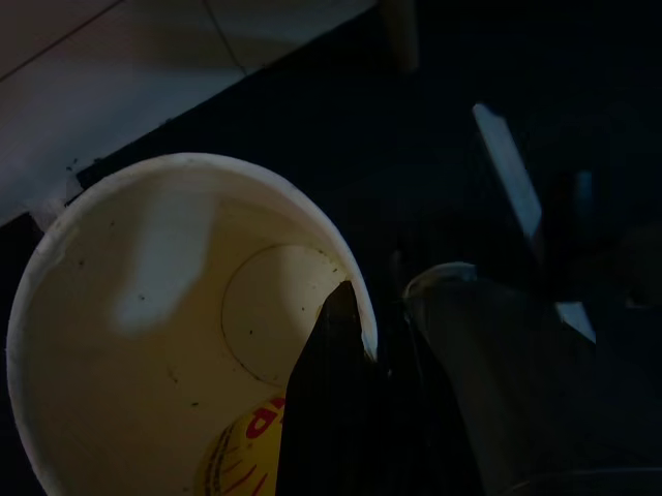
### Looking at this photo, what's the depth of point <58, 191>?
66.3 cm

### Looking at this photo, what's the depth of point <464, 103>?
57.1 cm

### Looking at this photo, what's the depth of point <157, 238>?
11.2 cm

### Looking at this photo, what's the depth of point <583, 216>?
56.9 cm

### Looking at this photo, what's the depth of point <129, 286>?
11.4 cm

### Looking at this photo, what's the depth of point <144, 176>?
7.7 cm

